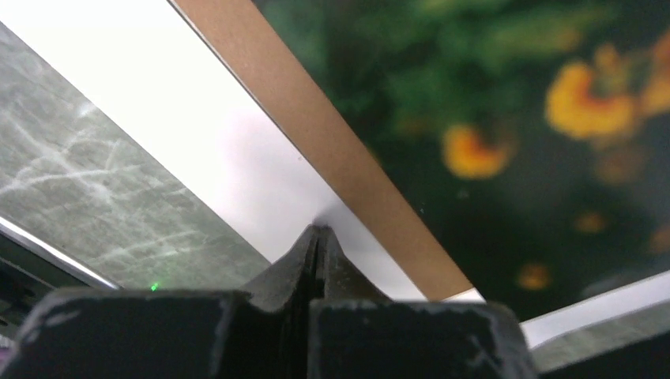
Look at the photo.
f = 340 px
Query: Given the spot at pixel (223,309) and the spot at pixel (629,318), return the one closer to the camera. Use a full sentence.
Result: Of the spot at pixel (223,309) and the spot at pixel (629,318), the lower depth value goes to the spot at pixel (223,309).
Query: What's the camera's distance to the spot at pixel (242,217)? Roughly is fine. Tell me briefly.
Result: The spot at pixel (242,217) sits 15 cm from the camera.
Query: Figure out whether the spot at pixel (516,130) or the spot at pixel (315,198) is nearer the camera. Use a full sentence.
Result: Comparing the spot at pixel (315,198) with the spot at pixel (516,130), the nearer to the camera is the spot at pixel (516,130).
